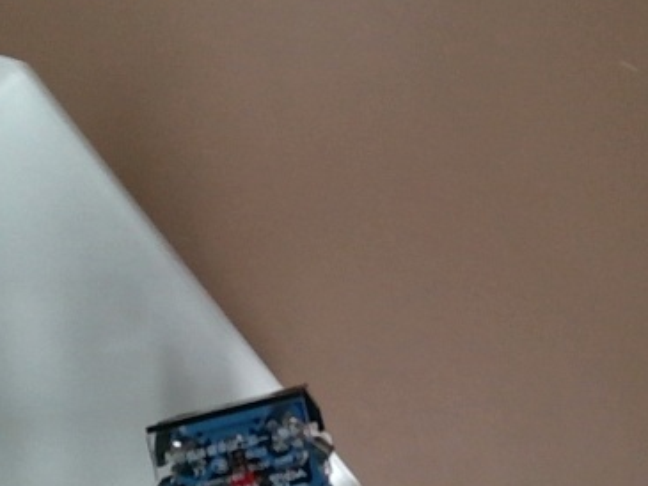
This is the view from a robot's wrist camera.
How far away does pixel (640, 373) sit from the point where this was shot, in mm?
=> 463
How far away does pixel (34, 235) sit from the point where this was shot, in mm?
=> 320
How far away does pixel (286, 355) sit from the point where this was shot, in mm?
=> 455
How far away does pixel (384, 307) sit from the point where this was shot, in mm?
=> 465
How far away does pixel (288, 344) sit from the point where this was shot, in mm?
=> 457
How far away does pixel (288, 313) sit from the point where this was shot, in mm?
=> 462
